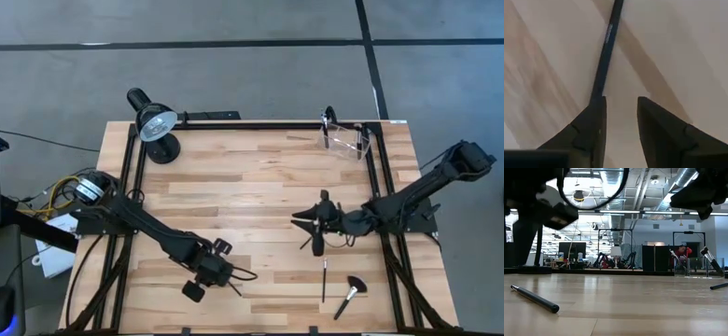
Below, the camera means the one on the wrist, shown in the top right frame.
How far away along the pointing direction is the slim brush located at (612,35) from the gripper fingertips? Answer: about 1.6 inches
